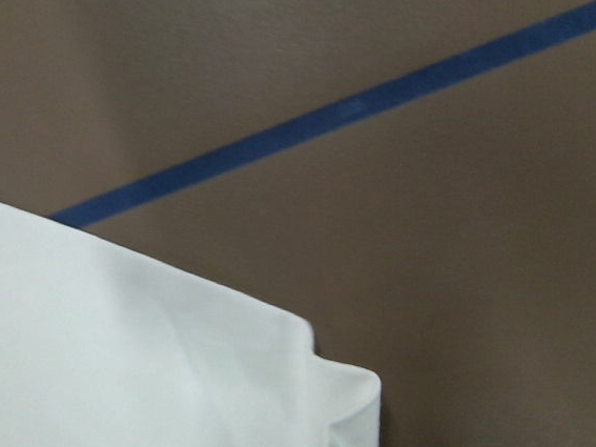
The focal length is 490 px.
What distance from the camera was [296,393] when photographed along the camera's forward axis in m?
0.192

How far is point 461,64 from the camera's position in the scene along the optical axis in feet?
0.612

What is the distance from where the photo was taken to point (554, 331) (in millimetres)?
186

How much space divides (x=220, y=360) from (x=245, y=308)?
2.4 centimetres

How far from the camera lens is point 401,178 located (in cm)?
19.0

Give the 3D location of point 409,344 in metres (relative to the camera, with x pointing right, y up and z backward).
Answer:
(0.044, -0.047, -0.191)

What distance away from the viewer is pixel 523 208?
186 millimetres

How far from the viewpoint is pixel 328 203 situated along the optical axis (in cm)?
19.3

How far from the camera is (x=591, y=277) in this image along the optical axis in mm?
184

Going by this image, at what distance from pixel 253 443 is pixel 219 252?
3.10 inches

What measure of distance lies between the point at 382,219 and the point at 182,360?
0.099 m

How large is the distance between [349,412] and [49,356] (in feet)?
0.419

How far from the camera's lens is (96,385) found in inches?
7.95

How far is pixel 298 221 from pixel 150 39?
0.312 ft

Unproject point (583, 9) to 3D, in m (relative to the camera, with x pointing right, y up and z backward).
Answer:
(0.105, 0.079, -0.182)

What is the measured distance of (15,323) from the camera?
20.4 cm

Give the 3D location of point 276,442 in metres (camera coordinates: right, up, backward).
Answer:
(-0.008, -0.088, -0.194)

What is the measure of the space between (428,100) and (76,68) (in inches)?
5.63
